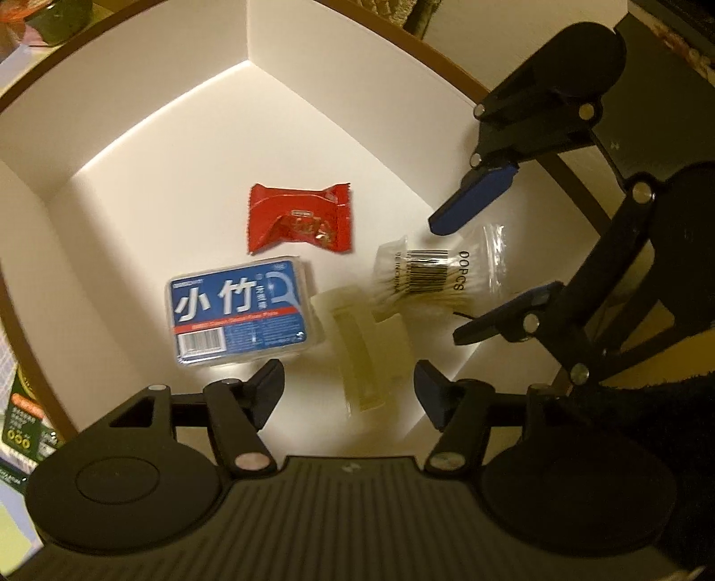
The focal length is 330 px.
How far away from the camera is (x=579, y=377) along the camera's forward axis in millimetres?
87

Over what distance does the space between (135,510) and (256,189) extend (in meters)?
0.209

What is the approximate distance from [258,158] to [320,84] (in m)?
0.080

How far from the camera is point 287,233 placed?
21.2 cm

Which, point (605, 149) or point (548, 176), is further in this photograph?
point (548, 176)

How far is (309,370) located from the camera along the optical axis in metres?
0.207

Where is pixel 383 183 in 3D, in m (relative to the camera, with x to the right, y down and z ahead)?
(0.026, -0.081, 0.255)

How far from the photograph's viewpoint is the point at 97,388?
0.173 m

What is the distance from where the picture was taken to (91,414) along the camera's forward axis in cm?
16.7

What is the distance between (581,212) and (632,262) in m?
0.089

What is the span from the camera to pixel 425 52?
0.505 ft

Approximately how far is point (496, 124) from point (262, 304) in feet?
0.507

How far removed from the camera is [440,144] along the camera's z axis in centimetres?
20.0

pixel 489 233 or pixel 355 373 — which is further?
pixel 489 233

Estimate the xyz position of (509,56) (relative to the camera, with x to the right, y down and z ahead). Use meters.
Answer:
(0.298, -0.431, 0.464)

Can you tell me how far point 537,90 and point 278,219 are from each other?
0.532ft

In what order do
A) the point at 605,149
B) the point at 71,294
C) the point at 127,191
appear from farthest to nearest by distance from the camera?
1. the point at 127,191
2. the point at 71,294
3. the point at 605,149

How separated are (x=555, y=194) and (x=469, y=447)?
15.5cm

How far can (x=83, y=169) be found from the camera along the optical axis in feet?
0.677

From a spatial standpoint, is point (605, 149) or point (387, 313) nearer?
point (605, 149)

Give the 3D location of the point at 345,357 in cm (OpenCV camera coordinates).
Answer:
(-0.3, 4.1, 18.6)

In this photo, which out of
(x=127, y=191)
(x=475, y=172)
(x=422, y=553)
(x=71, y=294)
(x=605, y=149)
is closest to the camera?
(x=422, y=553)

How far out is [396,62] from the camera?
17.1cm
